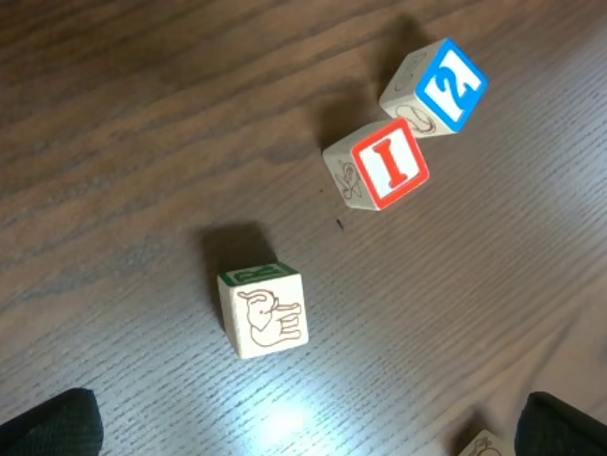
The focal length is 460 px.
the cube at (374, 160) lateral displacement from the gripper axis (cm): 3 right
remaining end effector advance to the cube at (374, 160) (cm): 12
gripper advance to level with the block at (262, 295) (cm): 8
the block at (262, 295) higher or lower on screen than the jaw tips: higher
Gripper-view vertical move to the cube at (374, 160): up
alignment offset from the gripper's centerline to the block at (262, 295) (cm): 2 left, 2 down
